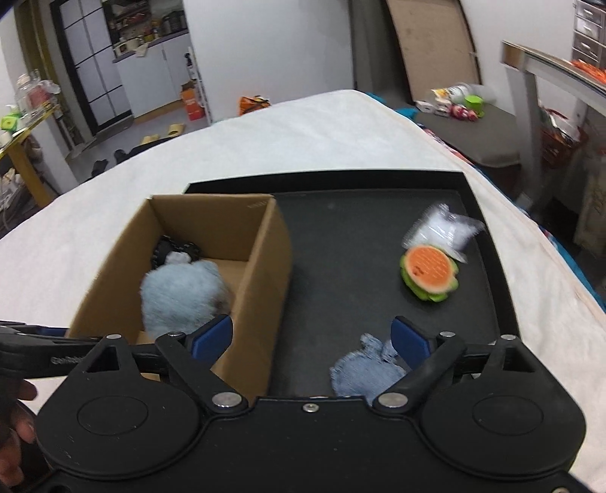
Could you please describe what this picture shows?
A black gripper is held over a white-covered surface with a black tray holding a cardboard box with a fluffy blue-grey item inside, a round orange and green object, a clear plastic packet and a crumpled blue cloth-like item, with a room in the background.
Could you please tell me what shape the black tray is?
The black tray is rectangular.
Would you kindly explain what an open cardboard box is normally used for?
It is normally used for storing or carrying things.
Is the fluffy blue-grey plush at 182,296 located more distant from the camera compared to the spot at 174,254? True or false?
False.
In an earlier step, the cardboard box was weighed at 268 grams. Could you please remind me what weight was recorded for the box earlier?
The recorded weight was 268 grams.
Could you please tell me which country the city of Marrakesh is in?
Morocco
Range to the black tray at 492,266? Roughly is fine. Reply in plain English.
Close to 25cm.
